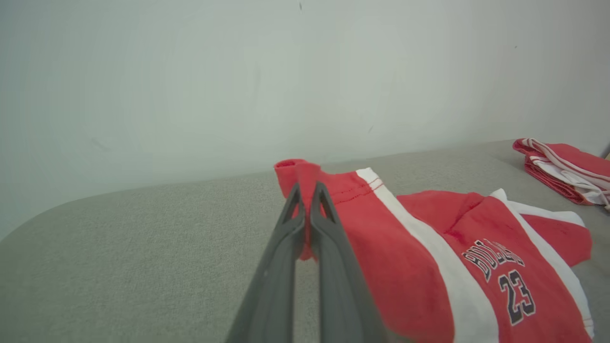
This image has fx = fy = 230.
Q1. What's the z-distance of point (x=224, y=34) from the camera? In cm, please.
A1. I'd say 39.1 cm.

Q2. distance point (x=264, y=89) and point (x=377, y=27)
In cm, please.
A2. Straight line: 25.4 cm.

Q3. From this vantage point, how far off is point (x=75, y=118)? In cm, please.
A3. 39.0 cm.

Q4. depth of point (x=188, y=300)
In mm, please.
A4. Close to 193 mm.

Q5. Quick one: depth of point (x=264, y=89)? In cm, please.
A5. The depth is 45.3 cm.

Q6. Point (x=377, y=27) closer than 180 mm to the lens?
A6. no

